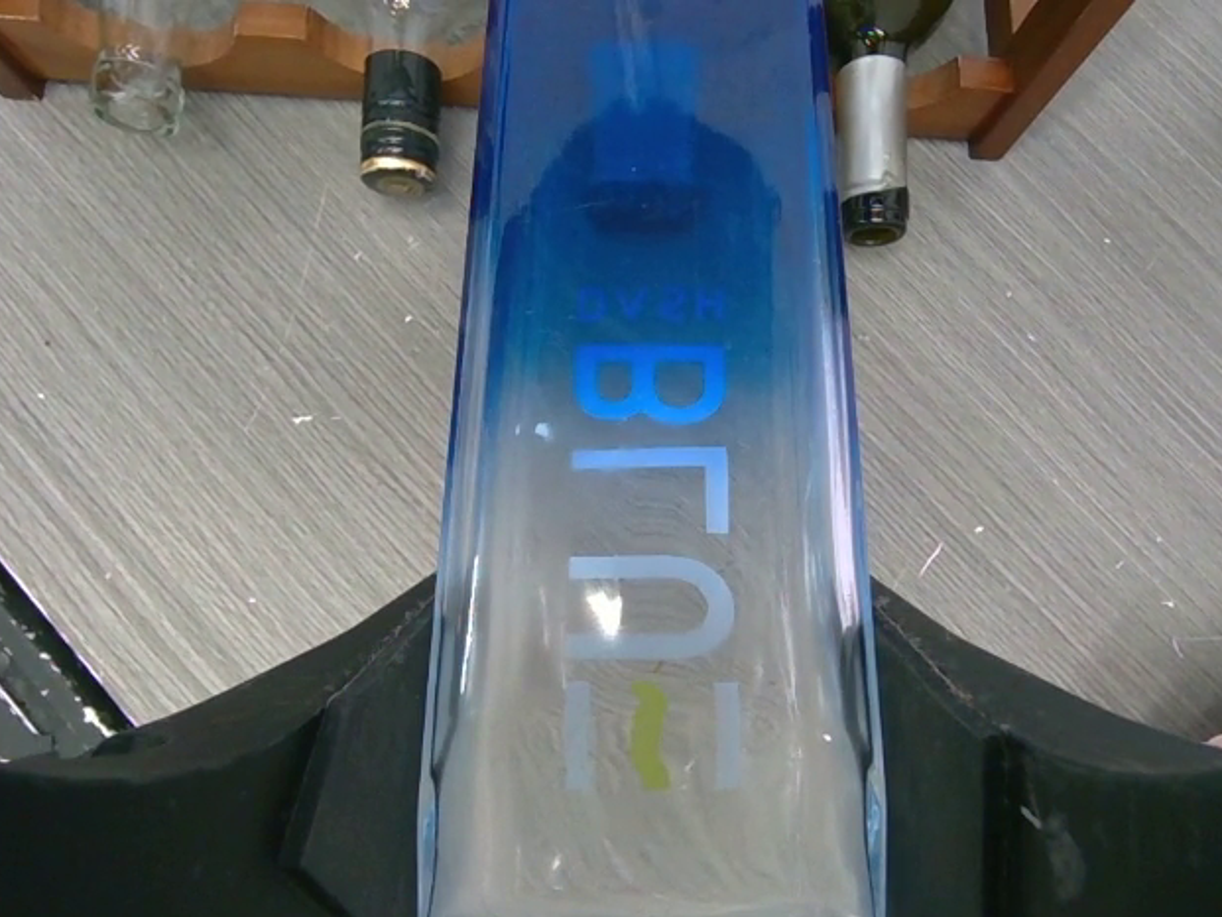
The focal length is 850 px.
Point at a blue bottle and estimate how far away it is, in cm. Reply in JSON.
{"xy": [652, 797], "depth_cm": 10.4}
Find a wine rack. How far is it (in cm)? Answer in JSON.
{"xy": [282, 54], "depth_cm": 32.9}
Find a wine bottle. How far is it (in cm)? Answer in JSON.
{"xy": [410, 73], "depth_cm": 32.1}
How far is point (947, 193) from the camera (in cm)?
38.3
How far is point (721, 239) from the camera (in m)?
0.13
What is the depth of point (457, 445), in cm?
12.4
